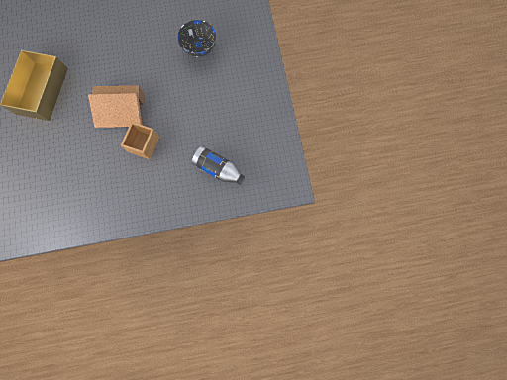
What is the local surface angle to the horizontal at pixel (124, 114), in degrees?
33°
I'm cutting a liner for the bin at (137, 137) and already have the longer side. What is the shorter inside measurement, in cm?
6 cm
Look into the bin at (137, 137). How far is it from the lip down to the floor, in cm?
6 cm
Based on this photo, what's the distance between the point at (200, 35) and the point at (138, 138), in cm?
39 cm
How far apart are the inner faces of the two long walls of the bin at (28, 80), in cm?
11 cm
